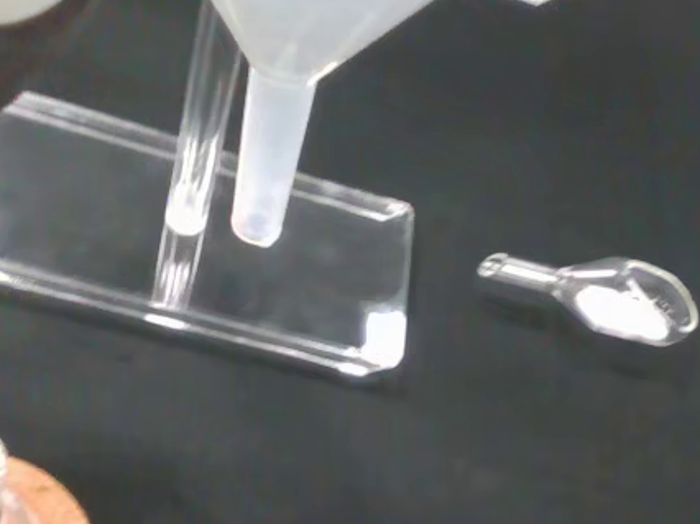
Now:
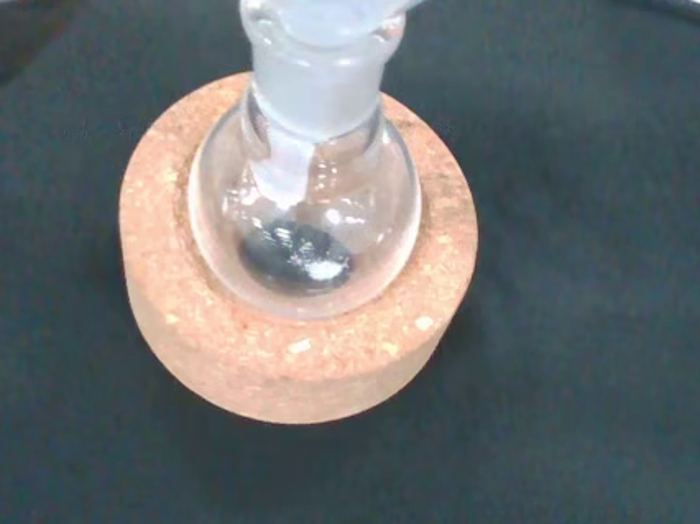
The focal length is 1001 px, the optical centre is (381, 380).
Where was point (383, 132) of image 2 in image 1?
[5, 518]
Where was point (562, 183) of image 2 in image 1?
[187, 506]
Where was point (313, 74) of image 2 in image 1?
out of view
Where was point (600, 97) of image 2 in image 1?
[222, 436]
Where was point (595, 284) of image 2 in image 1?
out of view
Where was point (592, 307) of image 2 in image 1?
out of view
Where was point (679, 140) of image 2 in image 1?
[280, 466]
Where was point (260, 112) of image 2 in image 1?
out of view
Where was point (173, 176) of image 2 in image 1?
out of view
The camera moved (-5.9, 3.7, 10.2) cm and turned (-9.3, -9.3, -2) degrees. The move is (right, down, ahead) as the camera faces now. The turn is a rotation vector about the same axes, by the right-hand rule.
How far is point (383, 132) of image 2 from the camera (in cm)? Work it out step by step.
In image 1: (5, 518)
Lens distortion: small
Without the rotation = (5, 518) rotated by (9.3, 9.3, 2) degrees = (182, 342)
Disparity in y = 342 - 132 = 210 px
Pixels from centre = 342 - 380 = -38 px
Depth = (focal length * move down - pixels from centre * move ahead) / disparity = (1001 * 3.7 - (-38) * 10.2) / 210 = (3703.7 - (-387.6)) / 210 = 4091.3 / 210 = 19.5 cm
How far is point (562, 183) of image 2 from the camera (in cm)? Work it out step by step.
In image 1: (187, 506)
Lens distortion: small
Without the rotation = (187, 506) rotated by (9.3, 9.3, 2) degrees = (352, 338)
Disparity in x = 352 - 562 = -210 px
Pixels from centre = 352 - 381 = -29 px
Depth = (focal length * move right - pixels from centre * move ahead) / disparity = (1001 * (-5.9) - (-29) * 10.2) / (-210) = (-5905.9 - (-295.8)) / (-210) = -5610.1 / (-210) = 26.7 cm
